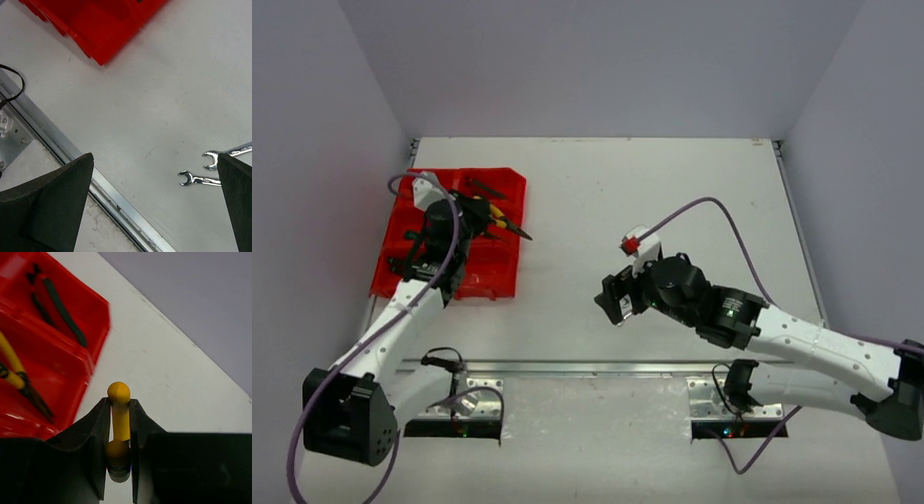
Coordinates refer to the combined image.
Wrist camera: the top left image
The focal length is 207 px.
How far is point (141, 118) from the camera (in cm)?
37.5
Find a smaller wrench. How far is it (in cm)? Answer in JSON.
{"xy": [199, 180], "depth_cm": 33.3}
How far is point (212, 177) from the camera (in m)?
0.333
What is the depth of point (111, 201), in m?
0.348
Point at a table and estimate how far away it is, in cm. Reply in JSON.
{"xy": [159, 78], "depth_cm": 38.8}
